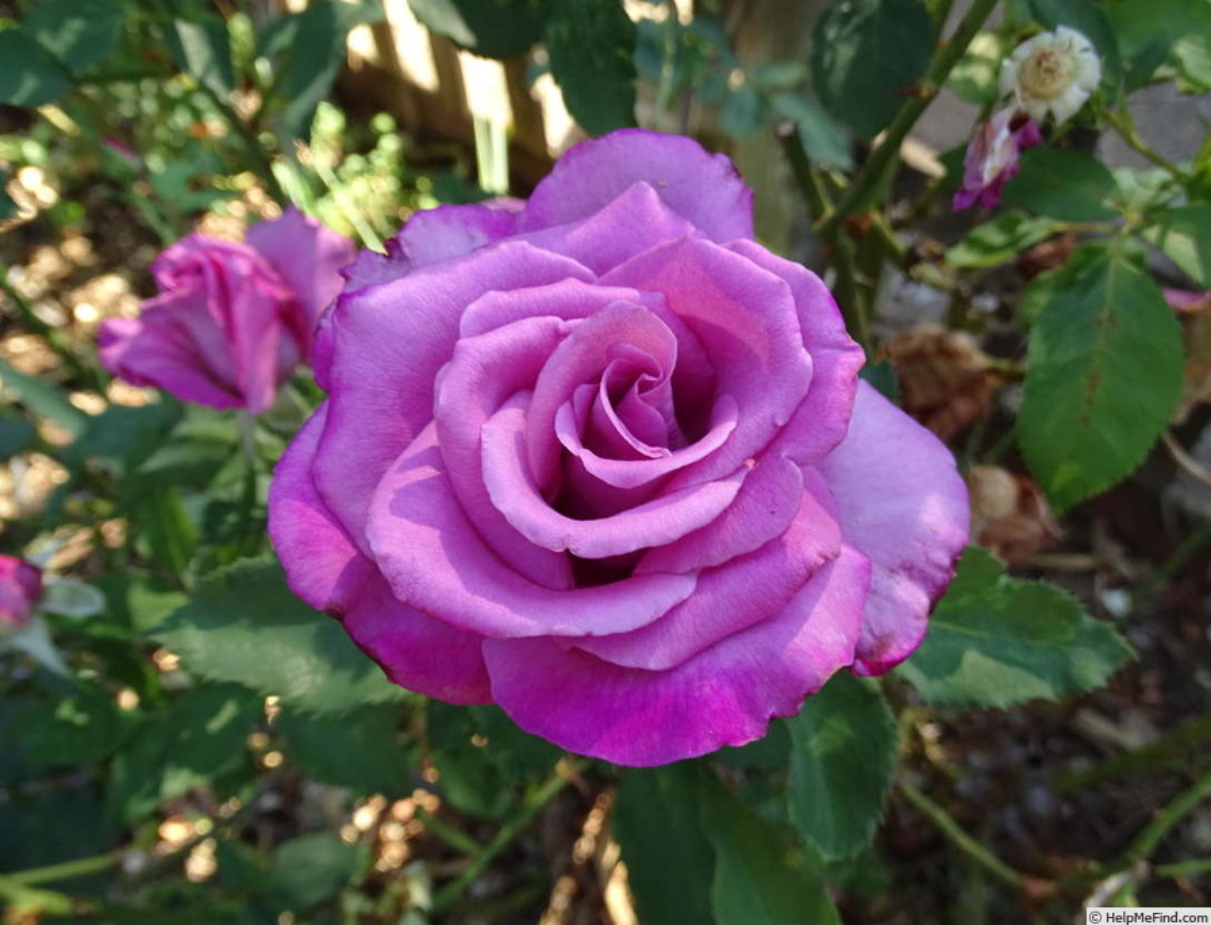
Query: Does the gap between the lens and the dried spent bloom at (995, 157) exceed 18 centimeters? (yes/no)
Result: Yes.
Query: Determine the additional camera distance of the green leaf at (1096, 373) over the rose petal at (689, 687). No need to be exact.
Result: ~9 centimeters.
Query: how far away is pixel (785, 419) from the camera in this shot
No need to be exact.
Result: ~20 centimeters.
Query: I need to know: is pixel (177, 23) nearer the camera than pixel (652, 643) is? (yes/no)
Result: No.
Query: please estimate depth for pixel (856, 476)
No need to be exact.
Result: ~21 centimeters.
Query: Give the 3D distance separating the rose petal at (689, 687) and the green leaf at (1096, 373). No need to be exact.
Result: ~14 centimeters.
